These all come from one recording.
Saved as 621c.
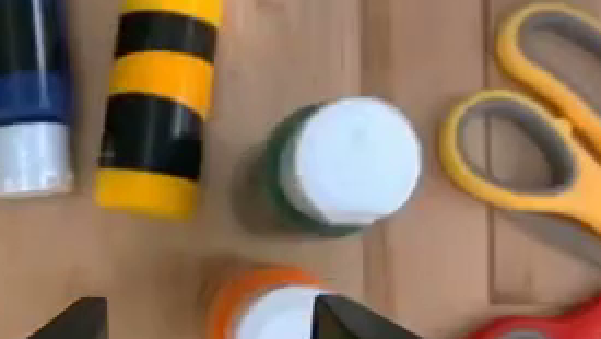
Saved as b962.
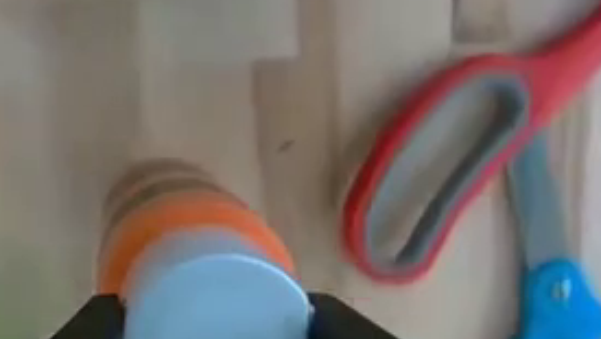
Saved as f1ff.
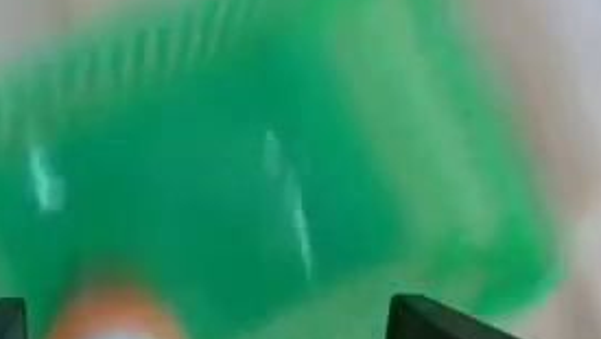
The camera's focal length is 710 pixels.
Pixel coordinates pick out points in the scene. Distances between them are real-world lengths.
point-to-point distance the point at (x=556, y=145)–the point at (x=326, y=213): 86mm
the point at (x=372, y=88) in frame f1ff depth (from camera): 250mm
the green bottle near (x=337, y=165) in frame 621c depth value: 156mm
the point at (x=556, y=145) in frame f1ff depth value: 270mm
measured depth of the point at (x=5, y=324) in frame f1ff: 87mm
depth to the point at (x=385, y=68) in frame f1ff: 251mm
